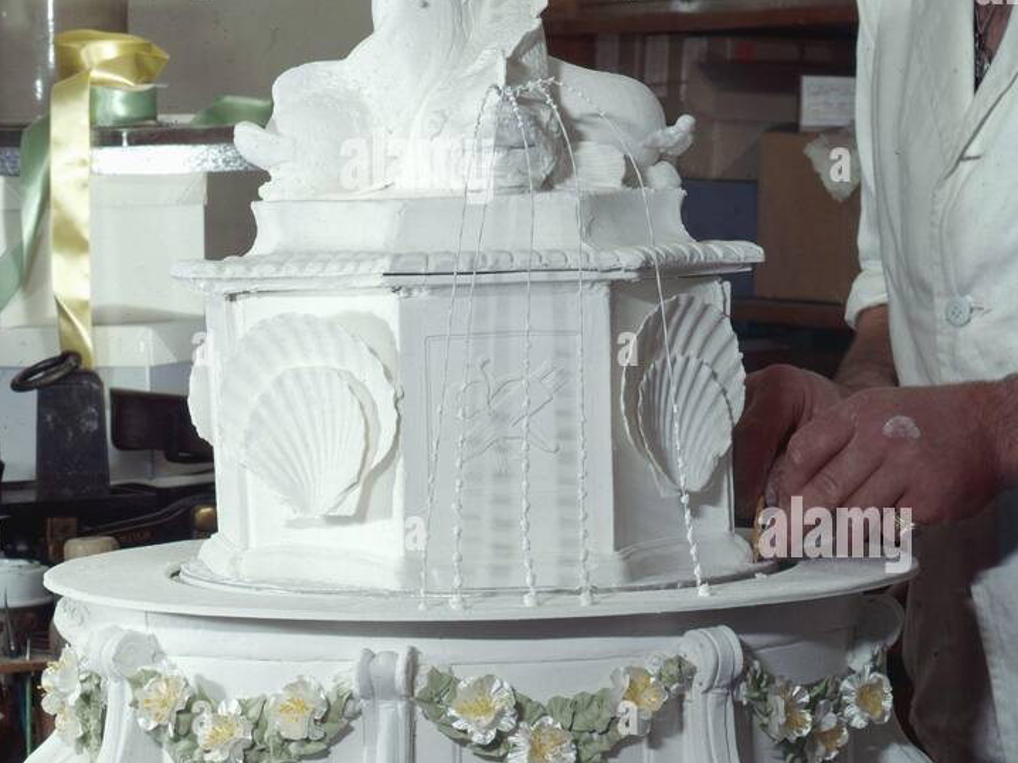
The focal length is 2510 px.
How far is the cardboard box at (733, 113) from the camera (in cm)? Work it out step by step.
Edges: (712, 47), (712, 179)
Real size ≈ 21.6 cm
Apparent size = 179 − 47 = 132 px
Depth = focal length × real size ÷ apparent size = 2510 × 21.6 ÷ 132 = 410.7 cm
